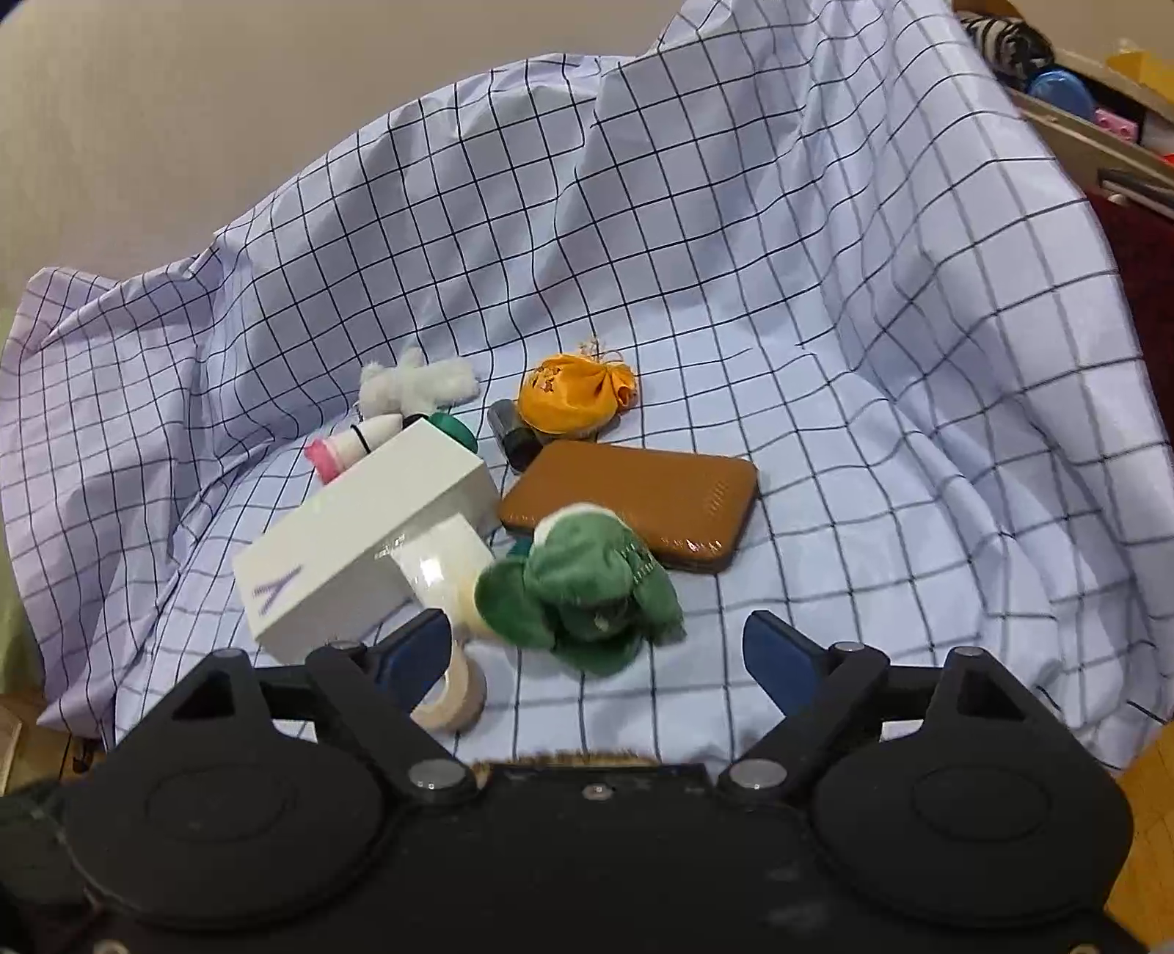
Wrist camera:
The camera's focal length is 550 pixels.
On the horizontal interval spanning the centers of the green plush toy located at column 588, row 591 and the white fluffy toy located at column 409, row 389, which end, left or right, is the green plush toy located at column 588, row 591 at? right
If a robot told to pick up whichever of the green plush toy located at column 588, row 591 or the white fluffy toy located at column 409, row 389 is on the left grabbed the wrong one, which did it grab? the green plush toy
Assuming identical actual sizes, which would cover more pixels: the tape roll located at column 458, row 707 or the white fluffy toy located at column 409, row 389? the tape roll
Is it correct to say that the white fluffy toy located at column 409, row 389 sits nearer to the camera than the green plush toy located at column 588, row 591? no
